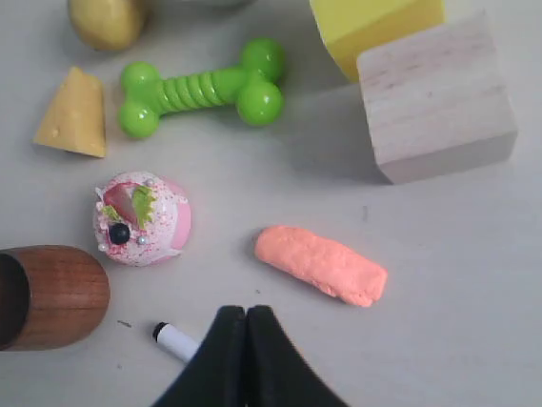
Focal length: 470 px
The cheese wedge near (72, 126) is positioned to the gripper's left.
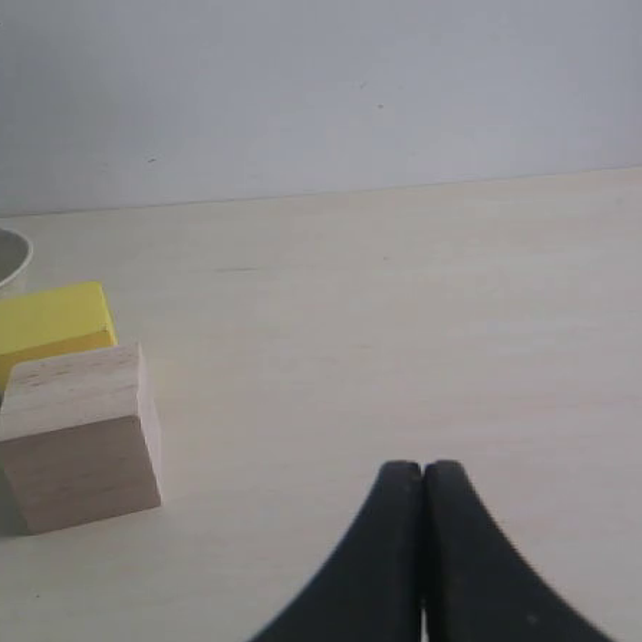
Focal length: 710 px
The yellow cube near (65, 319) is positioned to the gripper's left.
